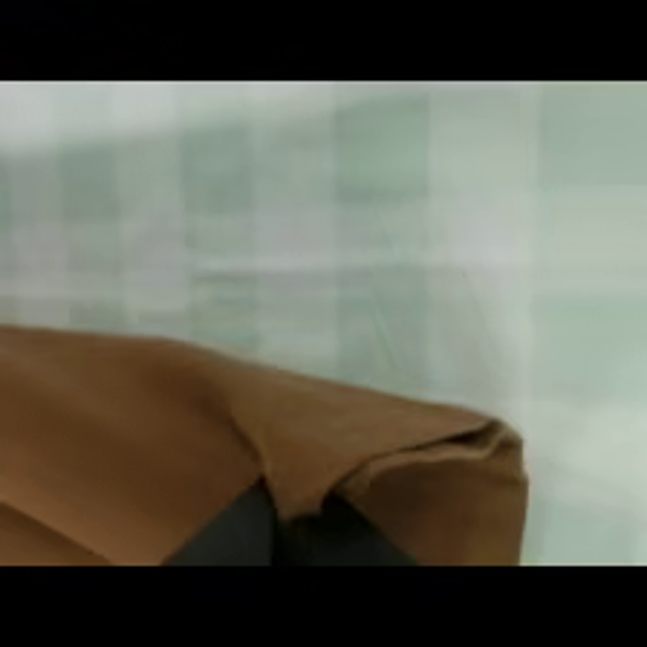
viewer distance to the spot at (495,174) ... 24.4 centimetres
lens-to-spot at (379,223) distance ... 27.0 centimetres
estimated 3D distance, the spot at (301,108) to the spot at (359,111) ... 2.6 centimetres
point-to-point distance the spot at (379,223)–the spot at (350,296) ... 3.3 centimetres
